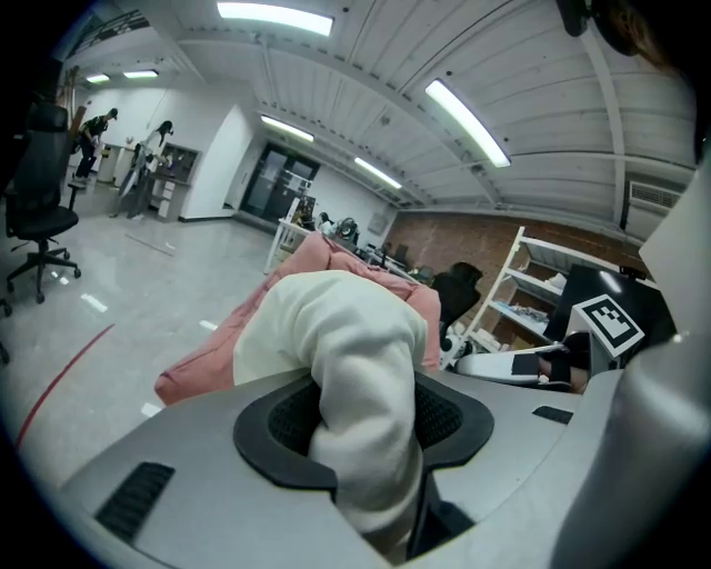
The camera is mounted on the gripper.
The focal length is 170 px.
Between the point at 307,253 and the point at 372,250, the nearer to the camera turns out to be the point at 307,253.
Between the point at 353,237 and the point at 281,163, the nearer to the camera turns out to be the point at 353,237.
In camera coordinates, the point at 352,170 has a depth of 4.3m.
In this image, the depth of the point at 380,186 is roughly 4.6m.
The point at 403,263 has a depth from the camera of 4.2m.
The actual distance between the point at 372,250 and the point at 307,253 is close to 4.7m.
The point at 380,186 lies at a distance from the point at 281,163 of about 3.0m.
